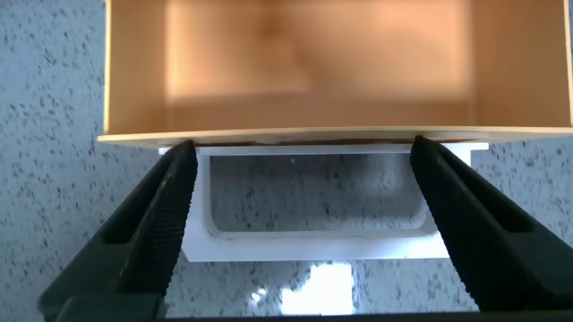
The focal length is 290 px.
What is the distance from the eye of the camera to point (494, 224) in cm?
7.5

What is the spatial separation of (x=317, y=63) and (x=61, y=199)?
0.181 meters

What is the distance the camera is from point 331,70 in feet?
0.542

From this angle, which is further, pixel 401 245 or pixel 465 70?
pixel 465 70

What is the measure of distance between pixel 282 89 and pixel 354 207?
3.35 inches

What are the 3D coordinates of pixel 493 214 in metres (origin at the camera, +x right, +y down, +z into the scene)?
(0.060, 0.015, 0.081)

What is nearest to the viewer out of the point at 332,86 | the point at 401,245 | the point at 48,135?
the point at 401,245

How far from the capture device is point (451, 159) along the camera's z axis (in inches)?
3.93

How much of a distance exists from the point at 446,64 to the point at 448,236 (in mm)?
114

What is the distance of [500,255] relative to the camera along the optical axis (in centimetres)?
7.1

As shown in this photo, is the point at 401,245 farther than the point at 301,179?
No

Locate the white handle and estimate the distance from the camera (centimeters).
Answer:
(312, 241), 14.4 centimeters

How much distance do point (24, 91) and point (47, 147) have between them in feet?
0.130

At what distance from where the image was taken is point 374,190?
0.183m

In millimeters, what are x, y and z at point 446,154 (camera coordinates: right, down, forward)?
(59, -2, 102)

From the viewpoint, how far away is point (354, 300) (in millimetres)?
180

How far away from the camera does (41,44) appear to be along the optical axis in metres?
0.187

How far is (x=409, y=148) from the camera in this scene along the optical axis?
14.5cm
